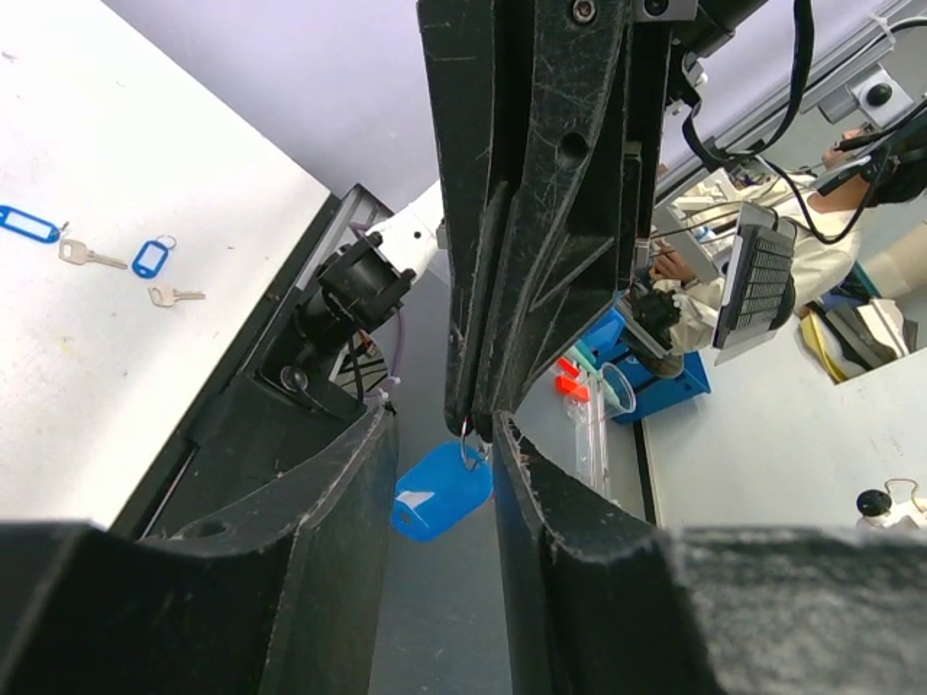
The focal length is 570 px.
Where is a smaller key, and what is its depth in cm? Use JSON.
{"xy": [162, 296], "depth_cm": 53.1}
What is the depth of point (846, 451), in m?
2.125
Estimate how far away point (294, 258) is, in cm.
68.4
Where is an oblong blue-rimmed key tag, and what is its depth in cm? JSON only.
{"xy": [47, 235], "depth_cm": 48.0}
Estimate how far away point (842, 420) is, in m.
2.201
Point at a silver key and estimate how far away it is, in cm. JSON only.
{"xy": [73, 252], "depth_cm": 48.9}
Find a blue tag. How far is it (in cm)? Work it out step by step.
Pixel: (439, 491)
Edge pixels: (397, 528), (482, 456)
Size in the image = sqrt((482 - 397)^2 + (528 - 456)^2) = 111 px
Physical size: about 3.4 cm
Distance = focal length * physical size / size in the image = 570 * 3.4 / 111 = 17.5 cm
